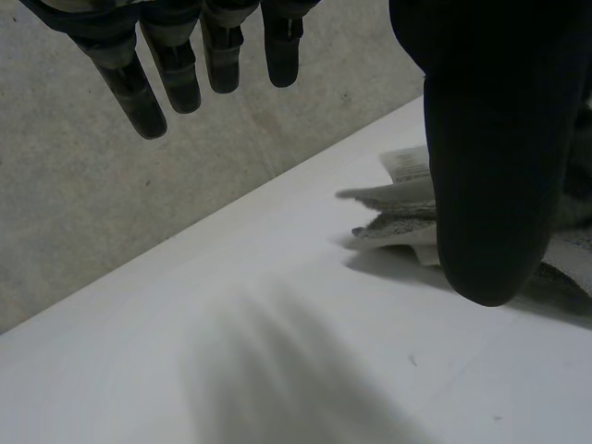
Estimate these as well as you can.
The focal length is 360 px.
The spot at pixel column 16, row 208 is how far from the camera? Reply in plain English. Along the camera's viewing axis, the spot at pixel column 16, row 208 is 53.4 cm out.
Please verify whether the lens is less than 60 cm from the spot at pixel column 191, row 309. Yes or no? yes
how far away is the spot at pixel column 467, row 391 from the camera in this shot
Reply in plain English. Relative to the camera, the spot at pixel column 467, row 391 sits at a depth of 17.2 cm.
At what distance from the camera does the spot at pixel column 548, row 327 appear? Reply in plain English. The spot at pixel column 548, row 327 sits 18.4 cm from the camera.
